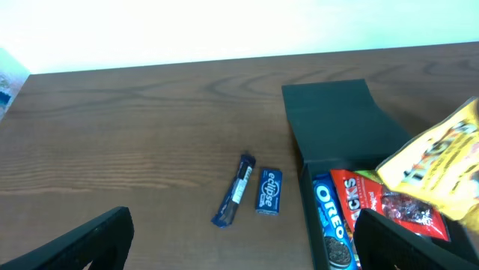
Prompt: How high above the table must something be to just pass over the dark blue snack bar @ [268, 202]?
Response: About 0.9 inches

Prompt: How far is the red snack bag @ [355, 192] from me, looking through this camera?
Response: About 15.1 inches

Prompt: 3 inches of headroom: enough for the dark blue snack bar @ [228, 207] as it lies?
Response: Yes

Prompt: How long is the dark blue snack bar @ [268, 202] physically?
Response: About 3.3 inches

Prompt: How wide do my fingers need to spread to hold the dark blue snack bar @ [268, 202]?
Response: About 1.5 inches

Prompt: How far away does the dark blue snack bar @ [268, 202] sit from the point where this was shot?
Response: About 16.6 inches

